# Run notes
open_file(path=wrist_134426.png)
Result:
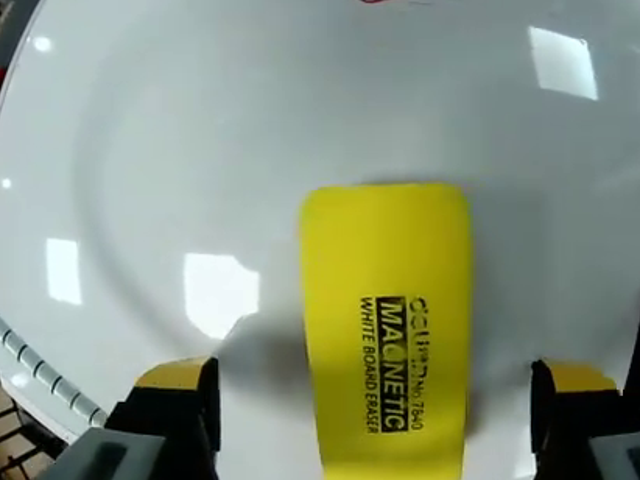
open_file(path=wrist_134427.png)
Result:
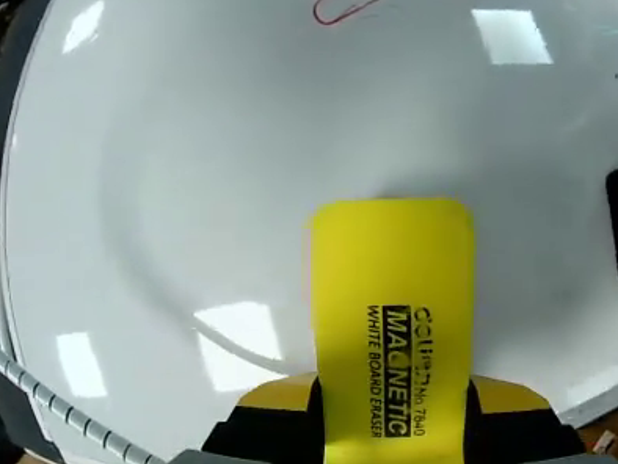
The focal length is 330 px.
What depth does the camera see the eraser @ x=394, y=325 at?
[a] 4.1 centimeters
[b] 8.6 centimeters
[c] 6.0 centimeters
b
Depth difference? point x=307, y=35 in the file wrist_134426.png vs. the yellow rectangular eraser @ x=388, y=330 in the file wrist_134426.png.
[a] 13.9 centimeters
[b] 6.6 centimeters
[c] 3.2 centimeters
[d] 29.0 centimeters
c
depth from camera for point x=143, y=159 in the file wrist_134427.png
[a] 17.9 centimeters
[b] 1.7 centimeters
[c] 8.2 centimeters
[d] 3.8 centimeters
a
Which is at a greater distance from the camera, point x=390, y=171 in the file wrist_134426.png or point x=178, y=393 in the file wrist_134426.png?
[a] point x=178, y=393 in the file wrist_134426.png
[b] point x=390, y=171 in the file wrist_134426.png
b
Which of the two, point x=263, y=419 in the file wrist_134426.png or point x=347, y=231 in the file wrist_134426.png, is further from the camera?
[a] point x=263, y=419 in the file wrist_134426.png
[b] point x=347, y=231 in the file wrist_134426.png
a
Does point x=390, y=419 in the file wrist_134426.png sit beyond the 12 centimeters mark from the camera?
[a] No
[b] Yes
a
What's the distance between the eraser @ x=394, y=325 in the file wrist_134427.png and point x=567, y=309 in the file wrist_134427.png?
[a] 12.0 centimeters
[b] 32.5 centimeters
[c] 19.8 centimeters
a
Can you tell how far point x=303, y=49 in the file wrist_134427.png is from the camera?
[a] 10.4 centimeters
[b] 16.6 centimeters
b
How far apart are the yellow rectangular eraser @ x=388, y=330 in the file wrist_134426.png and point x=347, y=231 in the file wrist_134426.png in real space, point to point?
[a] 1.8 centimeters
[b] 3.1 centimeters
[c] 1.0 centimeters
b
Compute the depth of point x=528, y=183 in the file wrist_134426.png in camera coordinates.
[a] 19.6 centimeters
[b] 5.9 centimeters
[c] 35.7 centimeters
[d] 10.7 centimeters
d
